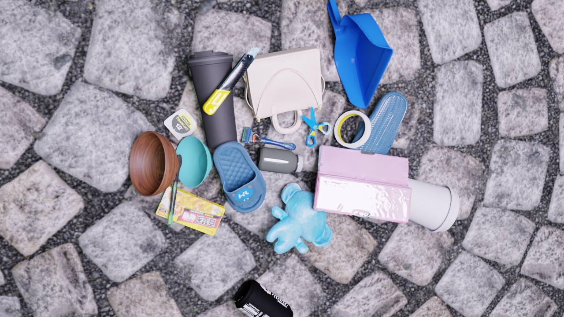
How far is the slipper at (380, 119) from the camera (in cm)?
104.4
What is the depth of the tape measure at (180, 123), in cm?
96.7
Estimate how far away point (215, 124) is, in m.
0.89
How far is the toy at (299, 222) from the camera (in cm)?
101.0
